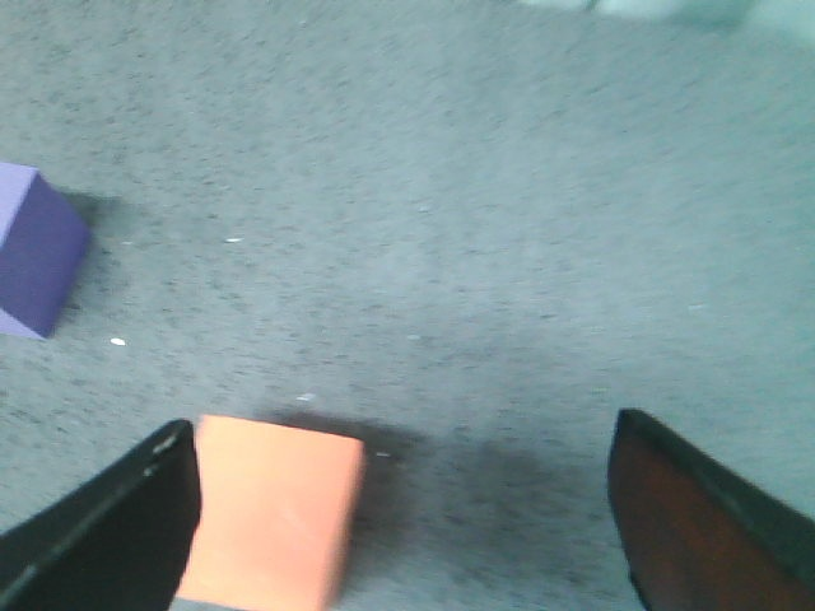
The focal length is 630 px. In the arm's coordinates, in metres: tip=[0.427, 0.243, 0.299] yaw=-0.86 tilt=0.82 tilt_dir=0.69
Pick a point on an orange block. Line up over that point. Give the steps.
Orange block: pixel (278, 484)
Where the gripper would land: (414, 546)
Gap right in the image ~ -0.048 m
Gap up in the image ~ 0.016 m
Image right, in the arm's axes = (cos(yaw), sin(yaw)) = (cos(-0.86), sin(-0.86)) = (0.652, -0.758)
Image up, in the arm's axes = (-sin(yaw), cos(yaw)) = (0.758, 0.652)
Move = gap right * image right + gap up * image up = -0.048 * (0.652, -0.758) + 0.016 * (0.758, 0.652) = (-0.019, 0.047) m
Target = tip + move = (0.427, 0.243) + (-0.019, 0.047) = (0.408, 0.290) m
Length of the move = sqrt((-0.019)**2 + 0.047**2) = 0.051 m
Lined up before moving (within 0.02 m)? 0.051 >= 0.02, so no
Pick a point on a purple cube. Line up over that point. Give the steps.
Purple cube: pixel (43, 234)
Where the gripper would land: (414, 546)
Gap right in the image ~ -0.163 m
Gap up in the image ~ 0.128 m
Image right, in the arm's axes = (cos(yaw), sin(yaw)) = (cos(-0.86), sin(-0.86)) = (0.652, -0.758)
Image up, in the arm's axes = (-sin(yaw), cos(yaw)) = (0.758, 0.652)
Move = gap right * image right + gap up * image up = -0.163 * (0.652, -0.758) + 0.128 * (0.758, 0.652) = (-0.009, 0.207) m
Target = tip + move = (0.427, 0.243) + (-0.009, 0.207) = (0.418, 0.450) m
Length of the move = sqrt((-0.009)**2 + 0.207**2) = 0.207 m
Lined up before moving (within 0.02 m)? 0.207 >= 0.02, so no
